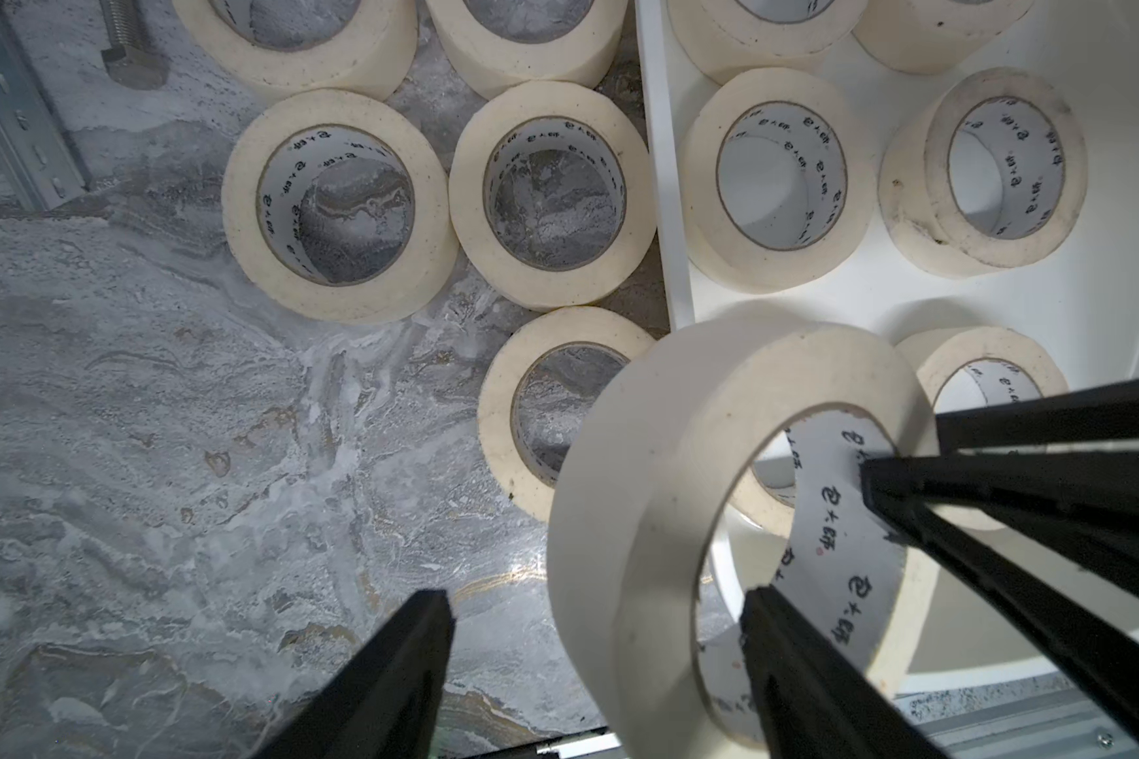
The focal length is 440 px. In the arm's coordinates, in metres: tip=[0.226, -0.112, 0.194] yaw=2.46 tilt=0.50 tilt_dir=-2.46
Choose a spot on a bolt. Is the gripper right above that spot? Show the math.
Bolt: pixel (125, 42)
Going straight down, the gripper lands at: (565, 458)
Error right in the picture ≈ -0.241 m
Error up in the picture ≈ 0.222 m
Picture right, in the arm's axes = (cos(yaw), sin(yaw)) = (cos(2.46), sin(2.46)) = (-0.777, 0.630)
Picture up, in the arm's axes = (-sin(yaw), cos(yaw)) = (-0.630, -0.777)
Move = error right × picture right + error up × picture up = -0.241 × (-0.777, 0.630) + 0.222 × (-0.630, -0.777) = (0.047, -0.324) m
New position = tip + move = (0.226, -0.112) + (0.047, -0.324) = (0.273, -0.436) m
Distance to move = √(0.047² + (-0.324)²) = 0.327 m
Lined up (within 0.02 m)? 0.327 ≥ 0.02, so no
